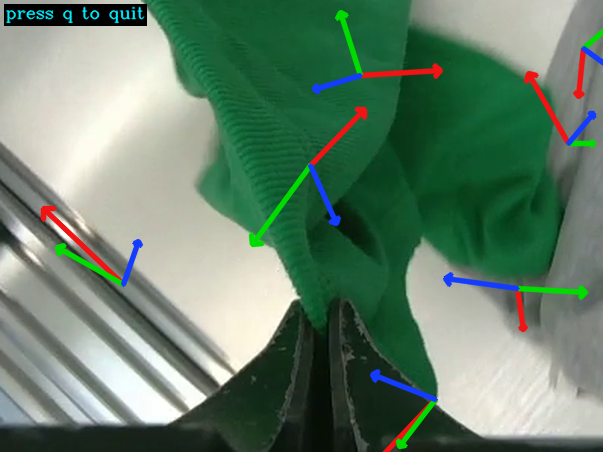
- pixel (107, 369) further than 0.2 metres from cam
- yes
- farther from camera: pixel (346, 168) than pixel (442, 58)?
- no
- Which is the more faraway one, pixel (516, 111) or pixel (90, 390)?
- pixel (90, 390)
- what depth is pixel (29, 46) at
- approx. 0.402 metres
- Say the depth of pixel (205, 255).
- approx. 0.375 metres
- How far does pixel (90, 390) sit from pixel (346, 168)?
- approx. 0.274 metres
